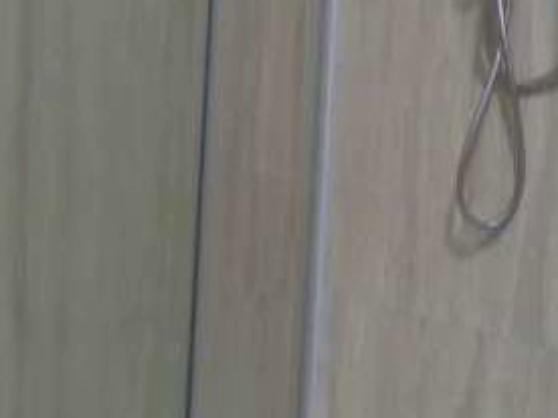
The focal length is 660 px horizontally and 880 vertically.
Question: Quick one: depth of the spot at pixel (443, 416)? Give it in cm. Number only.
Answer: 119.9

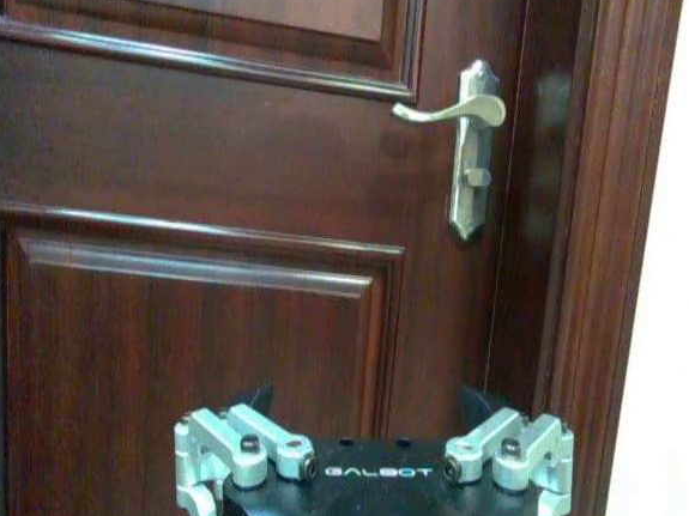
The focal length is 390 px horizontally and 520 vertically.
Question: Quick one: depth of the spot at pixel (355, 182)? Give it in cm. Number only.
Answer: 42.8

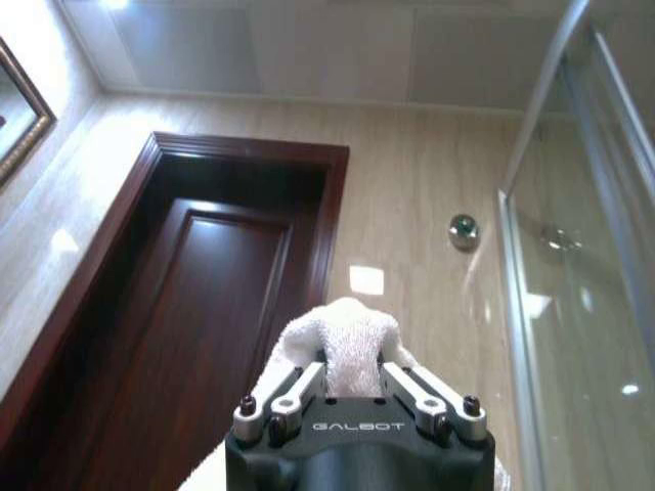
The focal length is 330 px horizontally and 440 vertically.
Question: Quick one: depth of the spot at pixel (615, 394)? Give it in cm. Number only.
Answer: 54.7

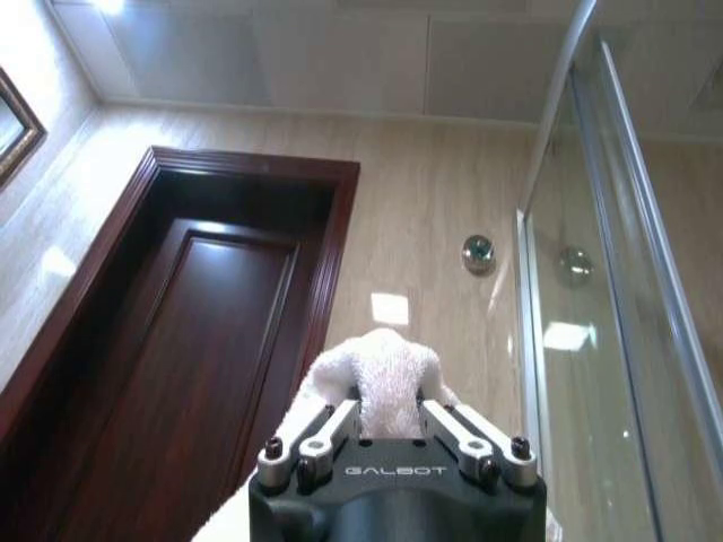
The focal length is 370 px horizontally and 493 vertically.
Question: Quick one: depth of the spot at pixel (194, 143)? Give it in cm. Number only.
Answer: 145.2

